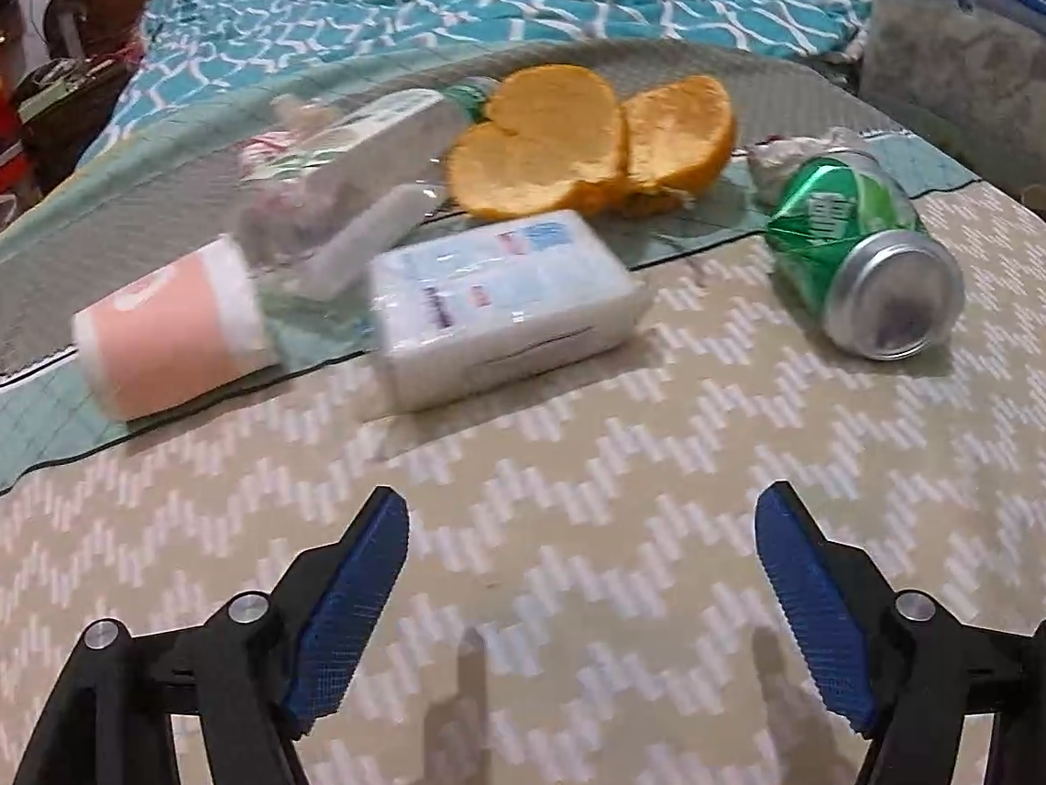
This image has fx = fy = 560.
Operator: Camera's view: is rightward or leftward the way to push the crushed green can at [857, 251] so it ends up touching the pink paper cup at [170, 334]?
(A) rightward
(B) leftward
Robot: B
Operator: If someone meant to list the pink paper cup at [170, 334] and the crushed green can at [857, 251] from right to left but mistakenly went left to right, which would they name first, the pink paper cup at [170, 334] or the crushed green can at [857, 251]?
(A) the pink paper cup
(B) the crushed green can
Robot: A
